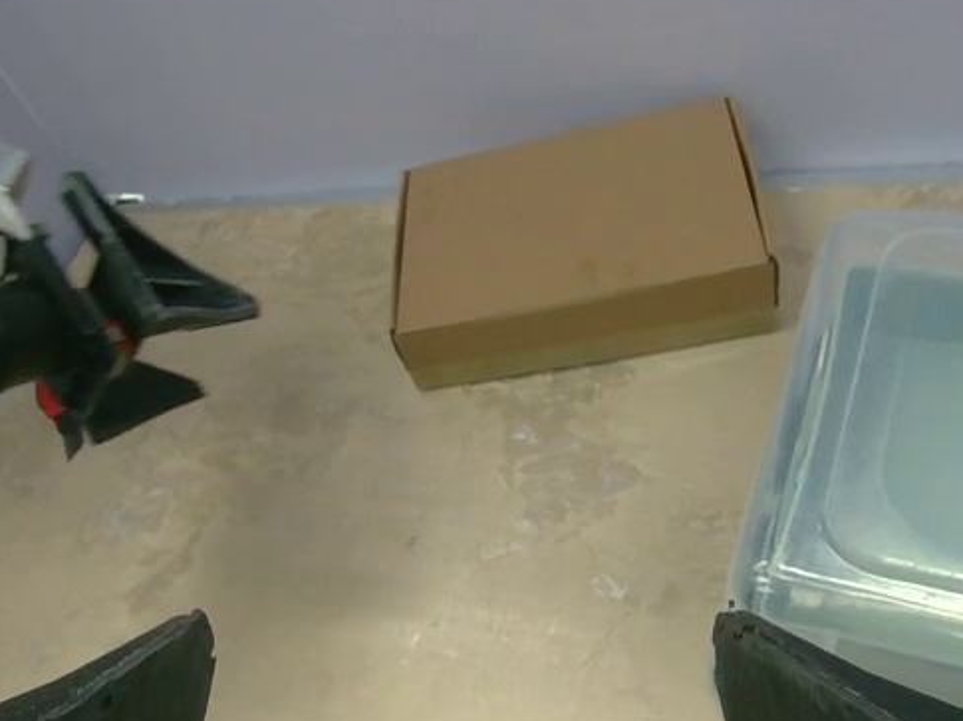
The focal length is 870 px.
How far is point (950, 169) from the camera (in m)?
0.628
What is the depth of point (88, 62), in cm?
78.7
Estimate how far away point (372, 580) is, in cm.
57.6
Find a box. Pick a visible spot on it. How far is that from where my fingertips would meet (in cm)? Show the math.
Where the fingertips would meet: at (463, 612), depth ≈ 14.8 cm
Box: at (584, 257), depth ≈ 59.0 cm
Ahead = object depth − fingertip depth = 59.0 − 14.8 = 44.2 cm
Right of the fingertips ≈ 7.7 cm
Down from the fingertips ≈ -16.4 cm
Distance = √(ahead² + right² + down²) = √(44.2² + 7.7² + (-16.4)²) = 47.8 cm
